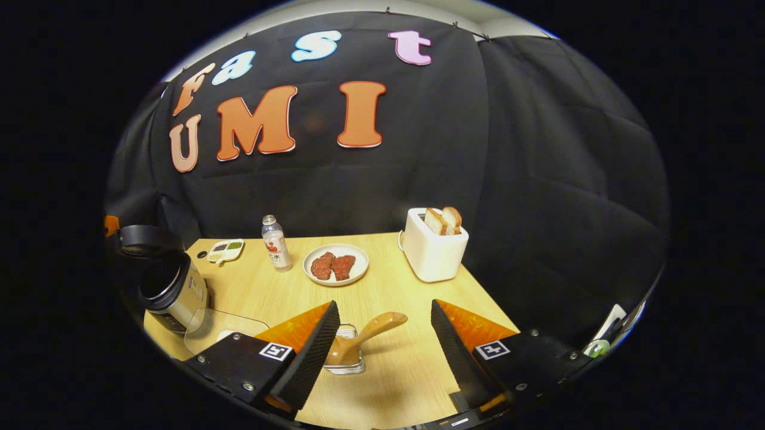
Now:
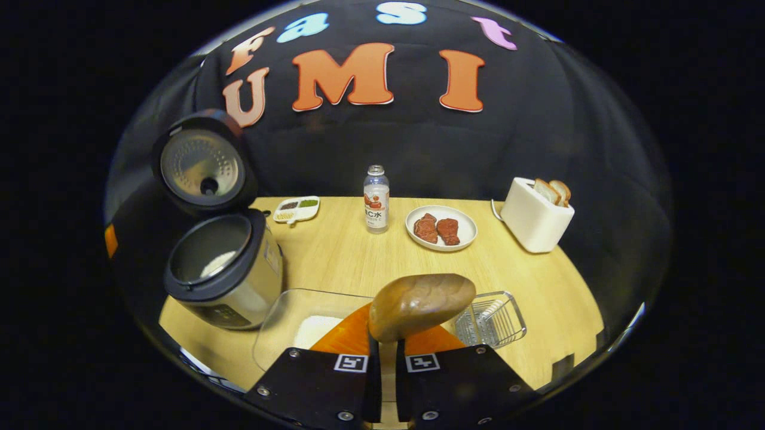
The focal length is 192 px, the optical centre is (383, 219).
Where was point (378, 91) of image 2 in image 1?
[281, 138]
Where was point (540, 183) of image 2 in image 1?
[430, 212]
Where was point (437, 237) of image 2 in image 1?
[331, 274]
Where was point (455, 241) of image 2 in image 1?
[346, 276]
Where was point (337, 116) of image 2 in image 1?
[252, 165]
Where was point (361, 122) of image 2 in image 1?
[272, 169]
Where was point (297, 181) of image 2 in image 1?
[228, 224]
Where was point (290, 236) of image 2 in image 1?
[218, 274]
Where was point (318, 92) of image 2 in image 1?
[235, 142]
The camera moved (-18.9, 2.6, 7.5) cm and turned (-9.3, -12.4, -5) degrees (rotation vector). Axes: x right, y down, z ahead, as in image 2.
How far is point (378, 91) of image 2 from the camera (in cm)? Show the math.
Match in image 1: (281, 138)
Lens distortion: too large to triangulate
Depth by eye ≈ 50.1 cm
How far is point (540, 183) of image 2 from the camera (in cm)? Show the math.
Match in image 1: (430, 212)
Lens distortion: too large to triangulate
Depth by eye ≈ 39.4 cm
